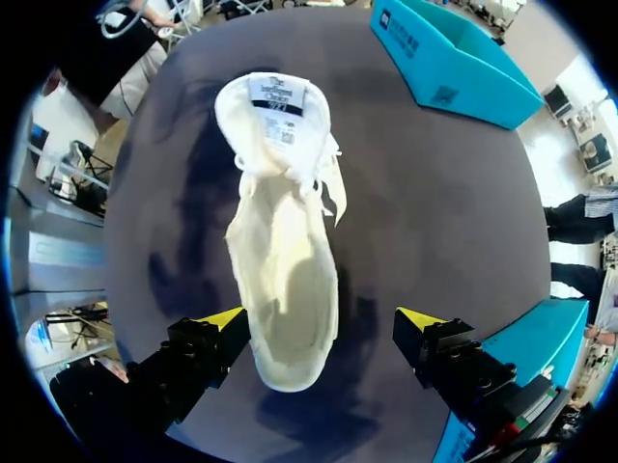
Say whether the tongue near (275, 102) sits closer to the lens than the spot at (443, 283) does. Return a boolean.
true

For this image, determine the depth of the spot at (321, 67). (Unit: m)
0.279 meters

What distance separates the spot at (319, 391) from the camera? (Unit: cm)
21.2 centimeters

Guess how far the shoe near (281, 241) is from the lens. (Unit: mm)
222 millimeters

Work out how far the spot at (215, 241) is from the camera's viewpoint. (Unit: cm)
23.6 centimeters

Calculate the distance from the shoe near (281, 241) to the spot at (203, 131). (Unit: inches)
9.3 inches

